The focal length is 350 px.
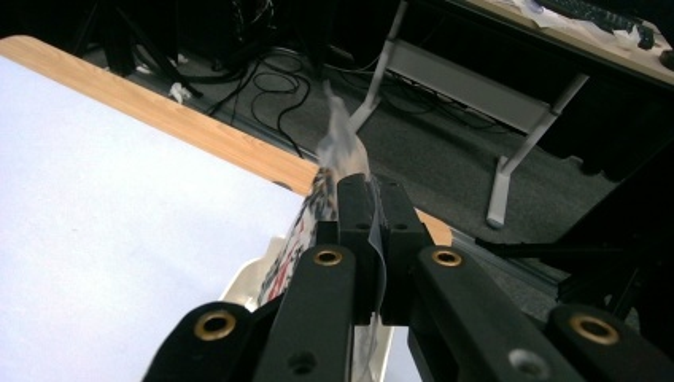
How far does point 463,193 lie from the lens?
4.874 feet

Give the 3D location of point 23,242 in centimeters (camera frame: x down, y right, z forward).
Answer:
(5.2, -31.5, 34.5)

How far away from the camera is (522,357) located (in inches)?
1.88

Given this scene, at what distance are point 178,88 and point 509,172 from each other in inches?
59.80

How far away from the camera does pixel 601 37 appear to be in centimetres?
93.1

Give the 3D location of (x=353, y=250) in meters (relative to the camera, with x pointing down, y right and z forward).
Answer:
(0.014, 0.004, 0.081)

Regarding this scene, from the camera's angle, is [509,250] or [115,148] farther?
[509,250]

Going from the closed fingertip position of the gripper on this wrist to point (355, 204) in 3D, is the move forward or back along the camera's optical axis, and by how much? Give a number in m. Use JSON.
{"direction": "back", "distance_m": 0.021}

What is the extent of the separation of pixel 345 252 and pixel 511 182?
173.6 cm

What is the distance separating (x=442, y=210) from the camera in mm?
1392

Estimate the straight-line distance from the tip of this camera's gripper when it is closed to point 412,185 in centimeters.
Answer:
137.4

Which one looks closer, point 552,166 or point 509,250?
point 509,250

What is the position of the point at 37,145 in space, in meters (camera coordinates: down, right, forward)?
(-0.056, -0.370, 0.424)

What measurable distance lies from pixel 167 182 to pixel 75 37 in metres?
1.328

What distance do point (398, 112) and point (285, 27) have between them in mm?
758

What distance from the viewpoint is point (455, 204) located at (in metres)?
1.431

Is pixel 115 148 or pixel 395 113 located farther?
pixel 395 113

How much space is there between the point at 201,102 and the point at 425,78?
0.997 metres

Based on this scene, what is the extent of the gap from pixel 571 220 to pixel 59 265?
177.4cm

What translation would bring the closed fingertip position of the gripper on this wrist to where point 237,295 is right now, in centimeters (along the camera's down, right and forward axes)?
(9.2, -10.2, 21.3)

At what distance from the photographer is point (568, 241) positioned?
1160mm

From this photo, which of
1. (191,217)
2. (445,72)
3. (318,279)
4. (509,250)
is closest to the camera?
(318,279)

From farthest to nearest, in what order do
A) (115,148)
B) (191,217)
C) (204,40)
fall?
(204,40) → (115,148) → (191,217)

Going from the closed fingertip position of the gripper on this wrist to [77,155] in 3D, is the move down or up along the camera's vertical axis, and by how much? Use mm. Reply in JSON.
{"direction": "up", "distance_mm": 51}

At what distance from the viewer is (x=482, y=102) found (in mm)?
1504

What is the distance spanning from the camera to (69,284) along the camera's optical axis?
329mm

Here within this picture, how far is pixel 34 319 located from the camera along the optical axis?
30.5 centimetres
